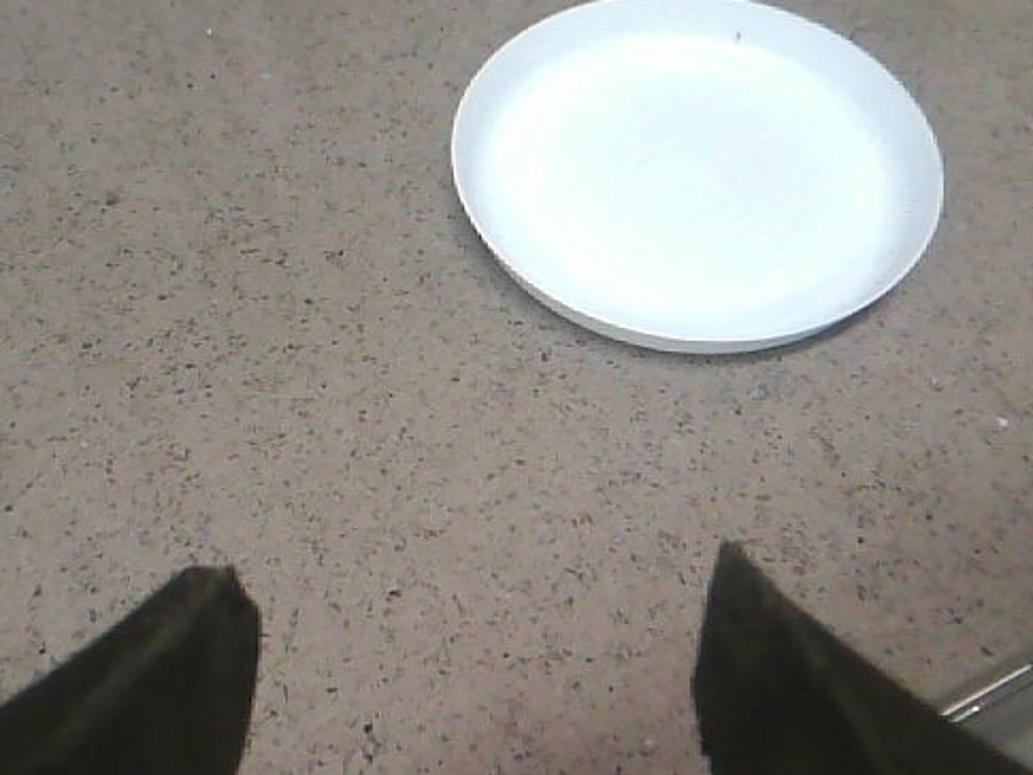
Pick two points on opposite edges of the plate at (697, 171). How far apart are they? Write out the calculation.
True size ≈ 18.2 cm
Edge pixels: (454, 173), (942, 173)
Apparent size = 942 - 454 = 488 px
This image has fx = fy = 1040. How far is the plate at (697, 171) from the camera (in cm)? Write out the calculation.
Distance = focal length × true size / apparent size = 1040 × 18.2 / 488 = 38.8 cm
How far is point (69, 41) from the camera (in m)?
0.459
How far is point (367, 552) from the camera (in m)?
0.327
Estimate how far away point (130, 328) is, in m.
0.373
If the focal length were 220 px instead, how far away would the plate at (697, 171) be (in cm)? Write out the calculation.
Distance = focal length × true size / apparent size = 220 × 18.2 / 488 = 8.2 cm
